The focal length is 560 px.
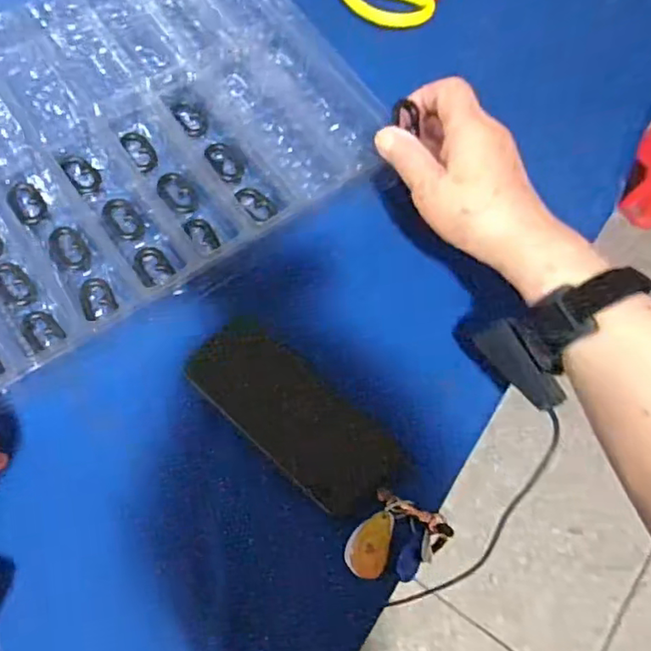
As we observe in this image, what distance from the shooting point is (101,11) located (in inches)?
20.62

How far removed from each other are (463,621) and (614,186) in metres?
0.861

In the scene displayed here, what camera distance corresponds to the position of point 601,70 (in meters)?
0.641

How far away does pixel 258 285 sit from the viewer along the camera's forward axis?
0.461m

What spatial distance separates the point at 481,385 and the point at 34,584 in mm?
374

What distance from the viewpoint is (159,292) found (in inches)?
17.12

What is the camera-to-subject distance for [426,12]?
0.639m

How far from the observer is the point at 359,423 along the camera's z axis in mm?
447

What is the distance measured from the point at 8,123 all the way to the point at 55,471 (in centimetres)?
30.8

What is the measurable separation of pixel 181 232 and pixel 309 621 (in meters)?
0.316

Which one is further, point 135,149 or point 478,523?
point 478,523

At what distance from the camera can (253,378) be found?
0.435m

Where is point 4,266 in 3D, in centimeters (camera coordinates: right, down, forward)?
(-26.0, -5.0, 41.3)

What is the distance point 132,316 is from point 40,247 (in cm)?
10.0

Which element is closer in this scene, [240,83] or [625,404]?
[625,404]

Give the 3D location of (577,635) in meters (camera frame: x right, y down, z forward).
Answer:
(0.436, 0.563, 1.066)

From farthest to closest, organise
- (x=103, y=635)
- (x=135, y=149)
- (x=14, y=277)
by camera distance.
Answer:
1. (x=135, y=149)
2. (x=14, y=277)
3. (x=103, y=635)

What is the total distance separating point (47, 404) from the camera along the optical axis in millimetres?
376

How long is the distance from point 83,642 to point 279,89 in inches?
19.35

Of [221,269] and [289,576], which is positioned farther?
[221,269]

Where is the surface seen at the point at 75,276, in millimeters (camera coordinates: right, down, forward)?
(-203, -41, 423)

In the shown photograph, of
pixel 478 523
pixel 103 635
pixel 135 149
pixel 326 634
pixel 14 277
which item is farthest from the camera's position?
pixel 478 523

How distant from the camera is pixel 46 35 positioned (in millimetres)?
500
